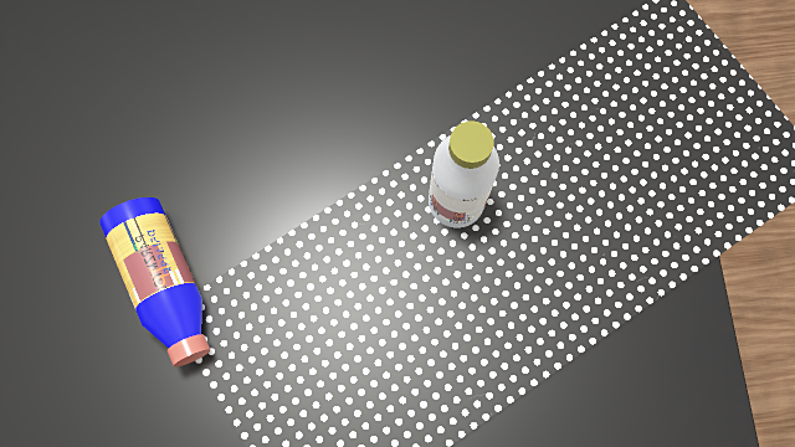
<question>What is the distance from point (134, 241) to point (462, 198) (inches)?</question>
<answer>10.1</answer>
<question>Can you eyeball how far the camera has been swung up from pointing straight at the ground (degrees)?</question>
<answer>15</answer>
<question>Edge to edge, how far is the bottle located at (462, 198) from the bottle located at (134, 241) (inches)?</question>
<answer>7.9</answer>
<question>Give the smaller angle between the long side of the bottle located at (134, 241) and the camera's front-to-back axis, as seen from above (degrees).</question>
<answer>27</answer>
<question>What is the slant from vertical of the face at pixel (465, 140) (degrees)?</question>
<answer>90</answer>
